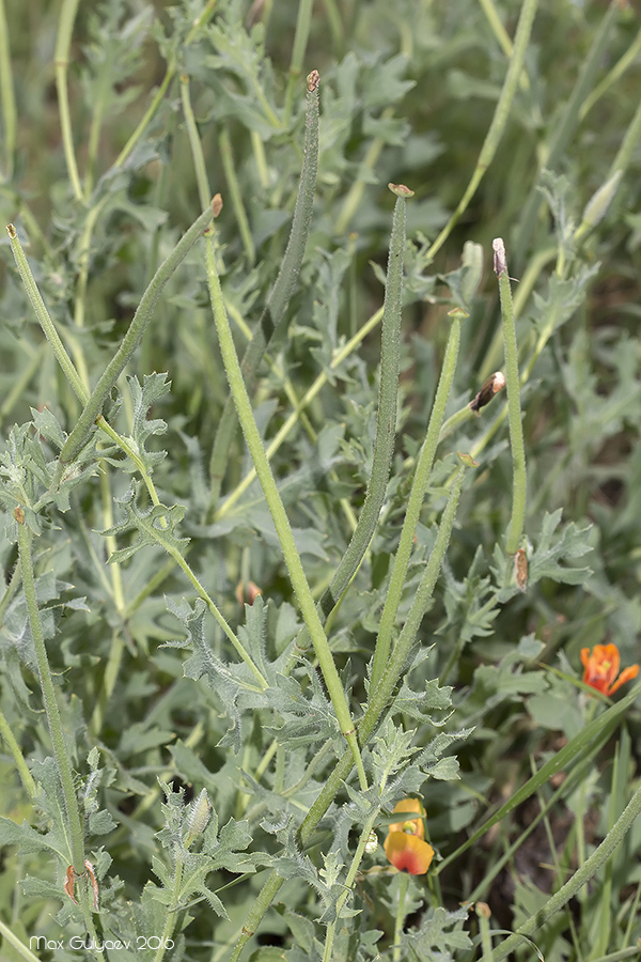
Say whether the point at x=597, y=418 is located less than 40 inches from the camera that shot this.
yep
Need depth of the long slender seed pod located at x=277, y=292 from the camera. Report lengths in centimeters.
The depth is 56.2 centimeters.
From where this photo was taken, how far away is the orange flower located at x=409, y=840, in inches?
Close to 21.3 inches.
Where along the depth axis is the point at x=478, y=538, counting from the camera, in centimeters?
It's 73.4 centimeters away.
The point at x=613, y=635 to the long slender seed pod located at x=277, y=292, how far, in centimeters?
roughly 28.6 centimeters
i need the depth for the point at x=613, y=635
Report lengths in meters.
Somewhere near 0.743 meters.
